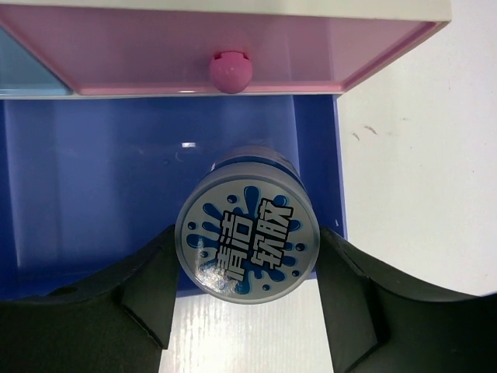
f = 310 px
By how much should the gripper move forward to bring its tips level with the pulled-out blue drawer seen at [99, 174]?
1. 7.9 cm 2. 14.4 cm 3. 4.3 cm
1
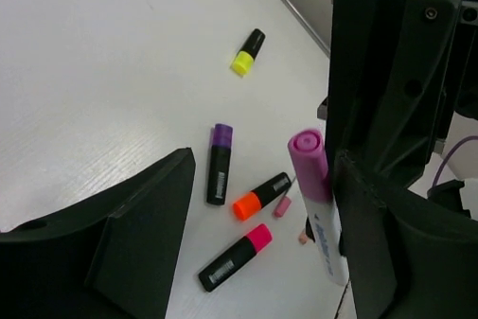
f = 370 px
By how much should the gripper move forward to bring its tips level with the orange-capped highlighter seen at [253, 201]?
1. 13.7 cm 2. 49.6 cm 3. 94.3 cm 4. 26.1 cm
1
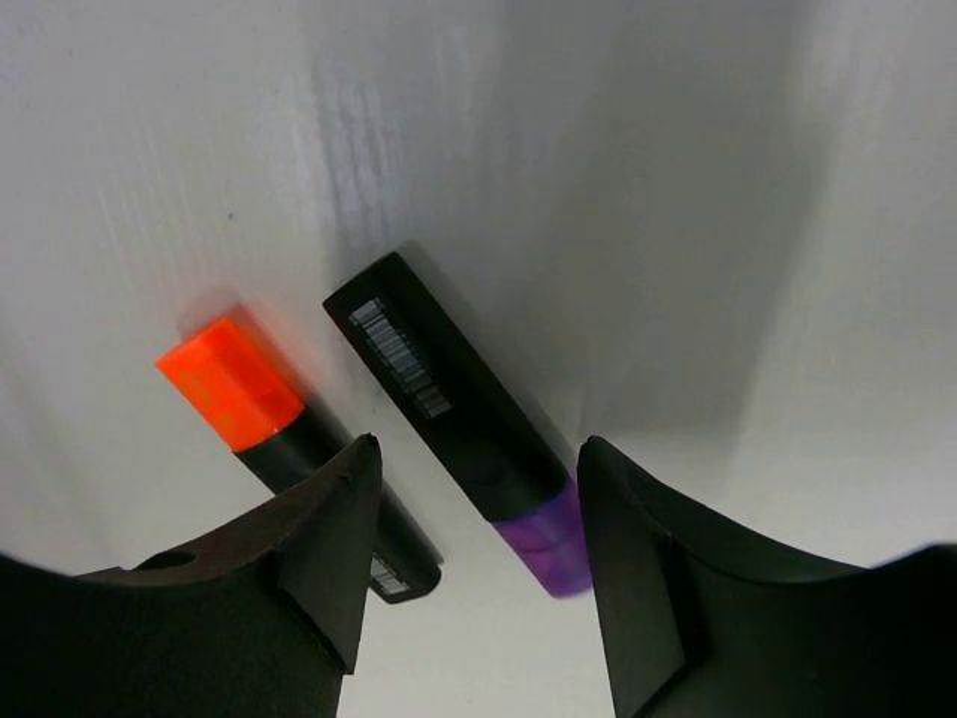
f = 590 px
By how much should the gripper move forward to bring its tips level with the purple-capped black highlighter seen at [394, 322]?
1.6 cm
